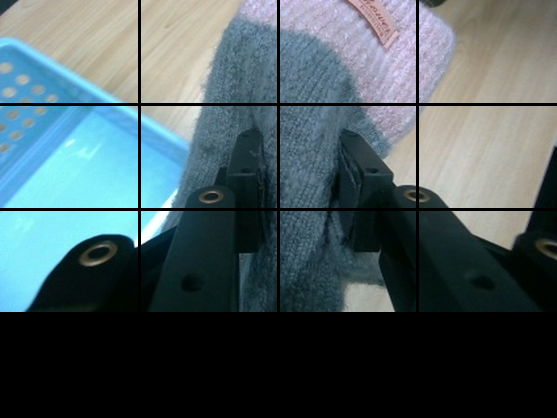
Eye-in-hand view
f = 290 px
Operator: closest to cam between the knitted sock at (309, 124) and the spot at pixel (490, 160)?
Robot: knitted sock at (309, 124)
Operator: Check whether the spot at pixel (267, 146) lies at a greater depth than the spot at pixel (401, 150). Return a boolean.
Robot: false
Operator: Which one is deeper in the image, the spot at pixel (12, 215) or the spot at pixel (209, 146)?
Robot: spot at pixel (12, 215)
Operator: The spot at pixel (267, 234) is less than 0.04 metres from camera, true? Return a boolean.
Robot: false
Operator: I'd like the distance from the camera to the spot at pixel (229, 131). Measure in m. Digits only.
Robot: 0.116
